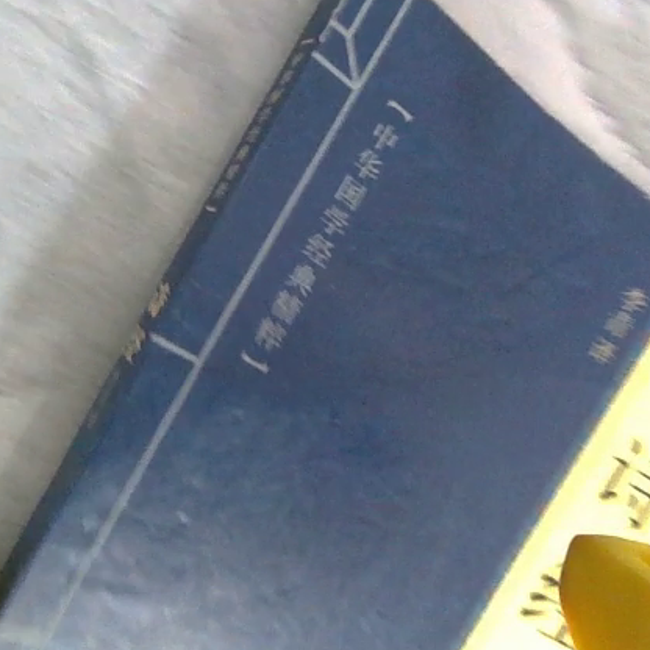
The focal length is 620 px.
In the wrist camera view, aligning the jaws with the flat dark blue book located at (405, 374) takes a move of 23 mm to the right and 23 mm up.
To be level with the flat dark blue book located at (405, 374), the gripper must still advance 22 mm.
